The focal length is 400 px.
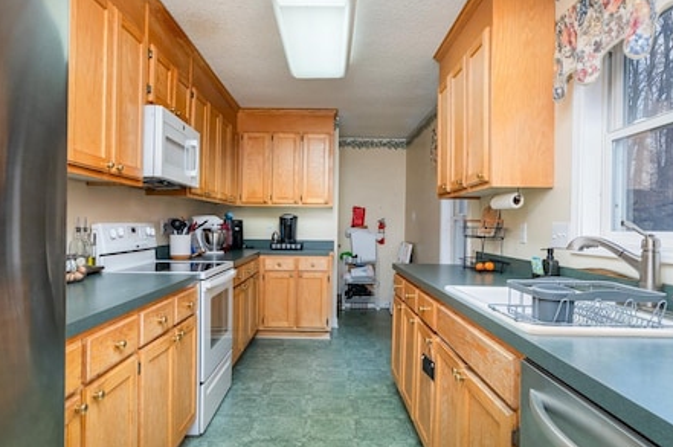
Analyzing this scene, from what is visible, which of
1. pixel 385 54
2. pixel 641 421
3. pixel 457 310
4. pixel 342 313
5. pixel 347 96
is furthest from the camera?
pixel 342 313

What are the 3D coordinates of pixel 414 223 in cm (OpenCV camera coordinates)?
(102, 1, 524)

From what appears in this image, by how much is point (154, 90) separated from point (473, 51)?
1.76 meters

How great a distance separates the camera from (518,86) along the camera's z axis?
198cm

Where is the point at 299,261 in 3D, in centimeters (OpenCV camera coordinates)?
(-39, 41, 414)

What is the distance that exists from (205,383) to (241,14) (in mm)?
2130

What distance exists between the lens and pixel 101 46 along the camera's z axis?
1.73 metres

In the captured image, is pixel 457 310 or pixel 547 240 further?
pixel 547 240

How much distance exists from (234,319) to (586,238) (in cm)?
247

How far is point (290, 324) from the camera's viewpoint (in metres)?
4.08

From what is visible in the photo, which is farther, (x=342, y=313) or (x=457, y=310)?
(x=342, y=313)

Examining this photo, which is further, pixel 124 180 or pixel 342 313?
pixel 342 313

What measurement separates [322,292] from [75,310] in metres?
3.02

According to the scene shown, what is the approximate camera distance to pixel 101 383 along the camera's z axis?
122cm

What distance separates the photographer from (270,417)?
2.33 meters

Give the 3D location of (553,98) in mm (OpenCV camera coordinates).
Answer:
(1052, -604, 1962)

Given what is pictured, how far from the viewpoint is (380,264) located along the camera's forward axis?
18.7 ft

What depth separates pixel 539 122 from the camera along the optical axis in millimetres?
1992

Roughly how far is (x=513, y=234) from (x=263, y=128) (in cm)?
292

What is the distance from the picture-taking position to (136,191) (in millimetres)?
2677

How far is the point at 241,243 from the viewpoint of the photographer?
4.38 m

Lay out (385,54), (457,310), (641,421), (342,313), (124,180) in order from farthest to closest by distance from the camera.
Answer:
1. (342,313)
2. (385,54)
3. (124,180)
4. (457,310)
5. (641,421)

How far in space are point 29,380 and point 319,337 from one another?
354 cm
